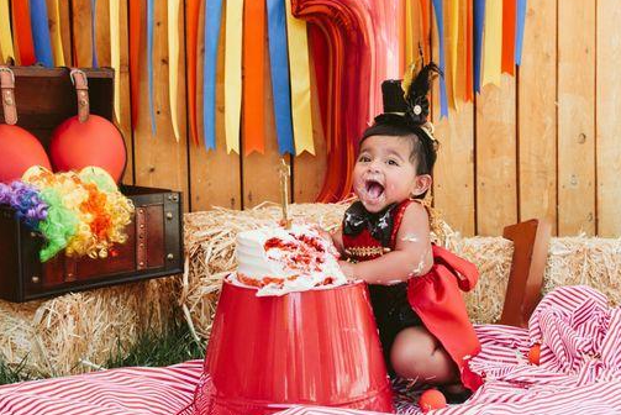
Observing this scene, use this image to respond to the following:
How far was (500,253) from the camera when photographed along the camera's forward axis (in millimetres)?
2626

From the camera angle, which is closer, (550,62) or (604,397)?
(604,397)

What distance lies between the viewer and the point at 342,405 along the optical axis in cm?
165

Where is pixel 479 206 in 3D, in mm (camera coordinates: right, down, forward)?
(598, -2, 3143)

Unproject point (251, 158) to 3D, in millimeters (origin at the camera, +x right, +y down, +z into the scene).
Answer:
(-194, -160, 2921)

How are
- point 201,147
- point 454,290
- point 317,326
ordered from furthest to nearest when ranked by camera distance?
point 201,147
point 454,290
point 317,326

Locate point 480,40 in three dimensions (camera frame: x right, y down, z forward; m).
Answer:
(0.58, -0.57, 3.00)

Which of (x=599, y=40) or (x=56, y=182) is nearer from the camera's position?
(x=56, y=182)

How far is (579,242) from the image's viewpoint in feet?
8.60

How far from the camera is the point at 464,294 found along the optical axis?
103 inches

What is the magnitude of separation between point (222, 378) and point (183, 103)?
136 centimetres

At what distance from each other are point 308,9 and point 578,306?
1.17 m

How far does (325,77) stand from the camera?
2892mm

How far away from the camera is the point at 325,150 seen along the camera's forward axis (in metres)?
2.96

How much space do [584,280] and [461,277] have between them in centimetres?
66

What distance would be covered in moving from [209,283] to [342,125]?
723mm

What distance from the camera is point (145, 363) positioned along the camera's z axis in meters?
2.23

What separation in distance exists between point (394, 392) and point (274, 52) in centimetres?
127

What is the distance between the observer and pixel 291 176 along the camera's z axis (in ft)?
9.73

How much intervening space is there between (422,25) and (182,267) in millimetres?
1207

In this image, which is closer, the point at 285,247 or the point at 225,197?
the point at 285,247

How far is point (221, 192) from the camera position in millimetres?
2916

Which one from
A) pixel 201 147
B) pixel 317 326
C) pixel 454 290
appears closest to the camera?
pixel 317 326
